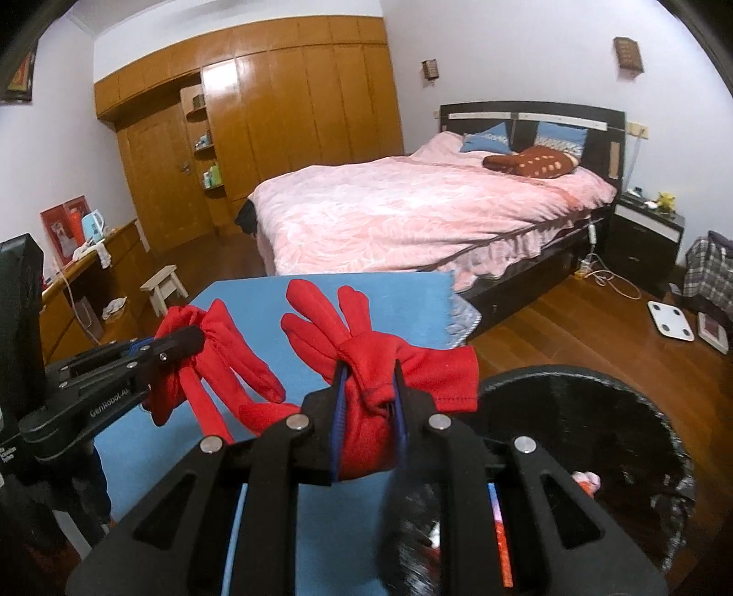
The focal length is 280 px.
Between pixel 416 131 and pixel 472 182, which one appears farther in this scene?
pixel 416 131

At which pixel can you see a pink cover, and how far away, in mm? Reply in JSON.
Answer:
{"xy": [412, 206], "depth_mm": 858}

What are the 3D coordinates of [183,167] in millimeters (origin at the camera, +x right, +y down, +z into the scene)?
(-2302, -1671, 2671)

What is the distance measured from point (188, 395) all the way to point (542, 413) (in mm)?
360

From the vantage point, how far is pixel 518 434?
0.284 meters

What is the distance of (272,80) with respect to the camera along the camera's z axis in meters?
2.233

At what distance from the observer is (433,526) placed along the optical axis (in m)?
0.178

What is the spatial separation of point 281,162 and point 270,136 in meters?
0.342

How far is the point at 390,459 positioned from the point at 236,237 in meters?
3.157

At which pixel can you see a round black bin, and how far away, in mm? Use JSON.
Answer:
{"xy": [595, 412], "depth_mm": 244}

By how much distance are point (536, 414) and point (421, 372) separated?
10.54 inches

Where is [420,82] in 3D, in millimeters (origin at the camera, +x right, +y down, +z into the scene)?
(602, -2500, 2465)

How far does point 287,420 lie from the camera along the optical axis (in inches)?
3.00

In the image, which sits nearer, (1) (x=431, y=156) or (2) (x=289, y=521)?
(2) (x=289, y=521)

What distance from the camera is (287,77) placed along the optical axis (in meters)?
2.285

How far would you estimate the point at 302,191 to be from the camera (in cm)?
127.7

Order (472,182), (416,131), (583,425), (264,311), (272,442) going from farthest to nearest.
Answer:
(416,131)
(472,182)
(264,311)
(583,425)
(272,442)

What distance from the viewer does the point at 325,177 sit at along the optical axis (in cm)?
160.4

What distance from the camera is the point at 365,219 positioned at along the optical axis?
79.5cm

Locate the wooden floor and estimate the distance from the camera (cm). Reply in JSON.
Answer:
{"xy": [572, 330], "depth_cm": 97.2}
